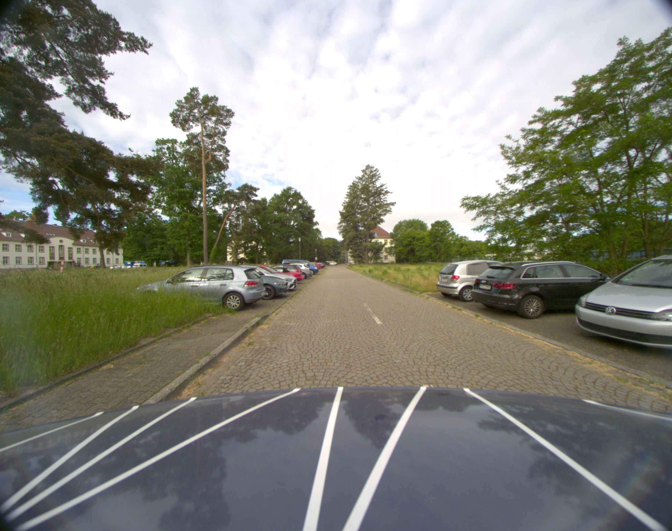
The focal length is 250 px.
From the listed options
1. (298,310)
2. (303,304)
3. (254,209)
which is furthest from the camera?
(254,209)

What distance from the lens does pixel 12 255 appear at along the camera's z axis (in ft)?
247

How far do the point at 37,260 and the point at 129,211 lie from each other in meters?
115

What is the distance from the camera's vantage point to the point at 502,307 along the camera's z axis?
6.13 m

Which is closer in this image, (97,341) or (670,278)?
(97,341)

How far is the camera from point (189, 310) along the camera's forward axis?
19.3 ft

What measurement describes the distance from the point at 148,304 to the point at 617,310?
8.89 m

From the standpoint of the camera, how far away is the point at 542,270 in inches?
244

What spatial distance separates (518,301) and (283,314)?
6.74 metres

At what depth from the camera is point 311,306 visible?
9.21 meters

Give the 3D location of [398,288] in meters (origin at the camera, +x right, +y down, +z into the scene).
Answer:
(3.78, 1.41, 14.77)

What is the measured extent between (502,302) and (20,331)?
8.82m

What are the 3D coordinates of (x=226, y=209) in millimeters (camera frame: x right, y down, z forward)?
(-25878, -13133, 58429)

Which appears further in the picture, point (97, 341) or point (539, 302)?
point (539, 302)

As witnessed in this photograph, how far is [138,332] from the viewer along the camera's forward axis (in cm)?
457

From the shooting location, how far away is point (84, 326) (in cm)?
423

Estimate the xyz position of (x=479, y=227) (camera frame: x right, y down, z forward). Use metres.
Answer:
(6.78, -1.79, 11.35)

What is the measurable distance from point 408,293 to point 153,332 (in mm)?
10523

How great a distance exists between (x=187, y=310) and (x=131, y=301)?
4.13 feet

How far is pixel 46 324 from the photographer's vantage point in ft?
11.6

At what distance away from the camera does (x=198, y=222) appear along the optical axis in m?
54.7

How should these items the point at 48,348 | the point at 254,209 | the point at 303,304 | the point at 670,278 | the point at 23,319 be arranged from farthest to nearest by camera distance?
the point at 254,209 > the point at 303,304 > the point at 670,278 > the point at 23,319 > the point at 48,348

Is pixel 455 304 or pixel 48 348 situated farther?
pixel 455 304
